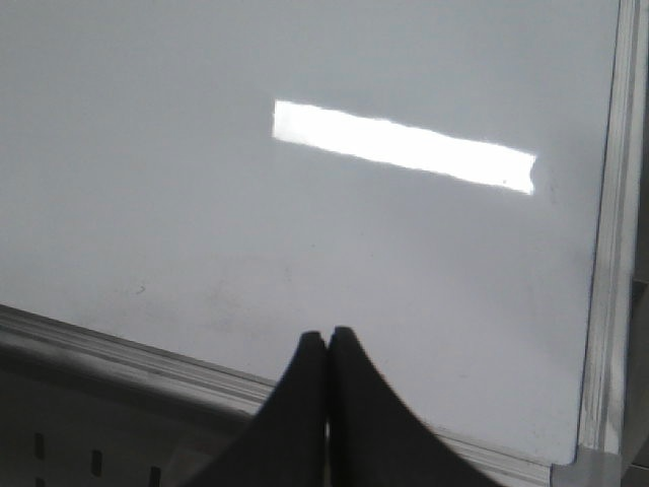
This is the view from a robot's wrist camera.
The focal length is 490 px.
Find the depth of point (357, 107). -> Seen from the camera, point (357, 107) lies at a depth of 28.4 centimeters.
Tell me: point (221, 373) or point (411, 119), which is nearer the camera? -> Of point (221, 373) and point (411, 119), the lower depth value goes to point (221, 373).
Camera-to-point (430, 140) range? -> In this image, the depth of point (430, 140) is roughly 28.0 centimeters.
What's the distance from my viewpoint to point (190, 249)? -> The range from the camera to point (190, 249) is 25.8 centimeters.
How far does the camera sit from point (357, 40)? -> By my estimate, point (357, 40) is 29.4 centimeters from the camera.
